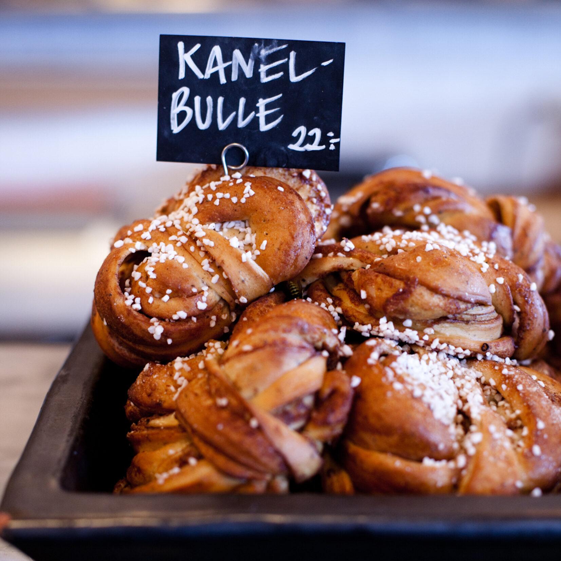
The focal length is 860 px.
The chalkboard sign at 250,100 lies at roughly 36.4 centimeters from the camera.
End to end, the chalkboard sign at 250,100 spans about 7.7 centimeters.
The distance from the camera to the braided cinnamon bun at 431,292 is 33.5 centimeters.
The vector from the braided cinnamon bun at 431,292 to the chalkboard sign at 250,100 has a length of 11.1 centimeters.
